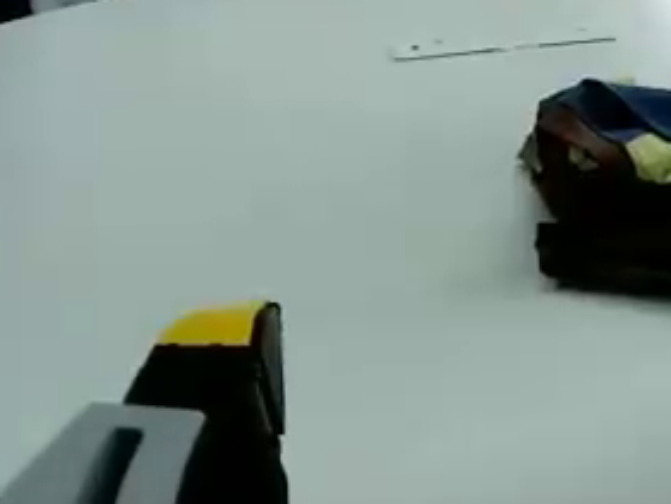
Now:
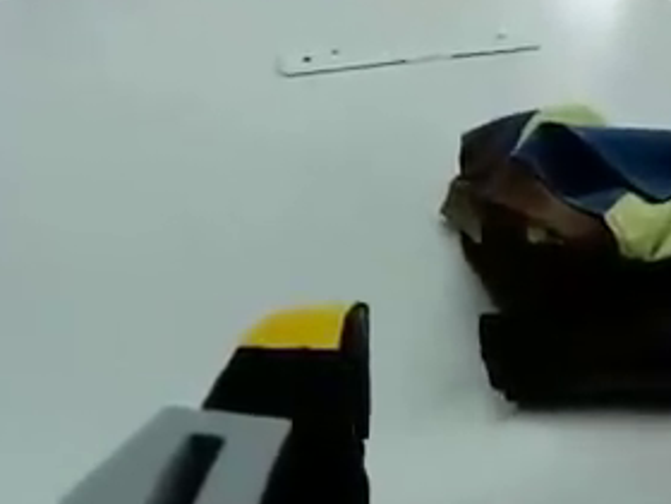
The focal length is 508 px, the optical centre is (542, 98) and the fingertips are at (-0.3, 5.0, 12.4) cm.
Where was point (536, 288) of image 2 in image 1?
[578, 200]
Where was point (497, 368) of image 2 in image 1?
[546, 257]
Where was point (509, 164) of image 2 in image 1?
[557, 107]
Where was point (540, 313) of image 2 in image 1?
[579, 219]
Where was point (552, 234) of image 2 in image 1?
[587, 155]
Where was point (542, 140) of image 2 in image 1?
[584, 91]
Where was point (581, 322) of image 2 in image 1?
[610, 228]
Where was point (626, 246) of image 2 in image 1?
[642, 169]
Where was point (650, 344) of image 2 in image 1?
[661, 248]
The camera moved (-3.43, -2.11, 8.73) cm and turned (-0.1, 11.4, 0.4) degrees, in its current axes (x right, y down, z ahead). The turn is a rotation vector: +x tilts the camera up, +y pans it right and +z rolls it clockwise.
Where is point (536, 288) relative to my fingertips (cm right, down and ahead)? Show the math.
Match in image 1: (578, 200)
Lens distortion: too large to triangulate
Depth by eye: about 20.5 cm
Right of the camera: about -0.3 cm
Down from the camera: about 8.0 cm
Offset = (right, down, depth) - fingertips = (-0.3, 8.0, 20.5) - (-0.3, 5.0, 12.4) = (0.0, 3.0, 8.1) cm
Would the fingertips close on that exact spot? no
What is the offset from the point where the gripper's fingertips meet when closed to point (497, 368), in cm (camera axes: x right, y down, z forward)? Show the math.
Match in image 1: (546, 257)
Lens distortion: too large to triangulate
Depth by eye: about 19.0 cm
Right of the camera: about -1.9 cm
Down from the camera: about 11.2 cm
Offset = (right, down, depth) - fingertips = (-1.9, 11.2, 19.0) - (-0.3, 5.0, 12.4) = (-1.6, 6.2, 6.6) cm
Would the fingertips close on that exact spot? no
